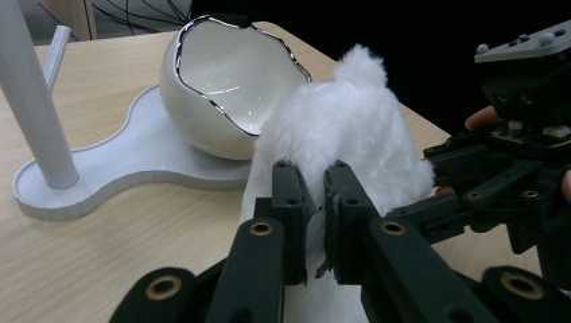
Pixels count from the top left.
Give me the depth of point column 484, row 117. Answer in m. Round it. around 0.22 meters
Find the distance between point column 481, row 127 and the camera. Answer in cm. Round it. around 22 centimeters
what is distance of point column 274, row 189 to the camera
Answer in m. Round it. around 0.09 meters
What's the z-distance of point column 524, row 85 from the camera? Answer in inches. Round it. around 7 inches
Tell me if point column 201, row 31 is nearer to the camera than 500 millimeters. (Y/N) Y
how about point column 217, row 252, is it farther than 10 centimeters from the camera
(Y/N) Y
